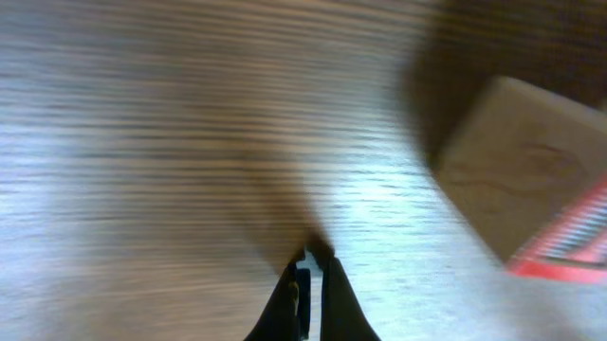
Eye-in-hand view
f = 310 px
How far is the point at (370, 174) from me, looking through this camera, in centimeters? No need to be exact.
8

How far into the scene is the point at (478, 147), counting from the camera, in centimeters? No need to be exact.
7

i need the depth for the point at (302, 230)
(Unit: centimeters) No need to be exact.
8

I'm wondering how far the point at (300, 202) is from the point at (478, 147). (Unit: centimeters) No need to be exact.
4

Give me the range from the camera to the point at (427, 241). (Unit: centimeters) No need to be exact.
10

So how far away from us is the point at (183, 168) in this picture, in centimeters? No need to be exact.
7

Let me know the depth of the point at (571, 94). (Unit: centimeters) No need to be exact.
7

